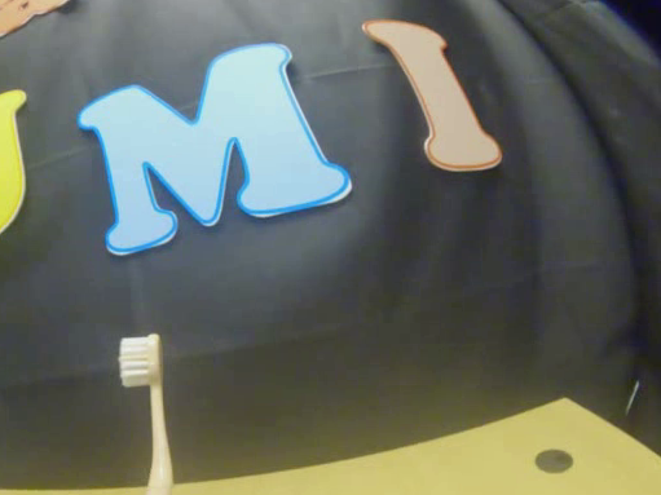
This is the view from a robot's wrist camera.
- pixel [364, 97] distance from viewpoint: 0.59 m
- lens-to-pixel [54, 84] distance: 0.56 m
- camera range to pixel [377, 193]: 0.58 m
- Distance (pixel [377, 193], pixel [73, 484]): 0.70 m
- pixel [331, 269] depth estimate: 0.56 m
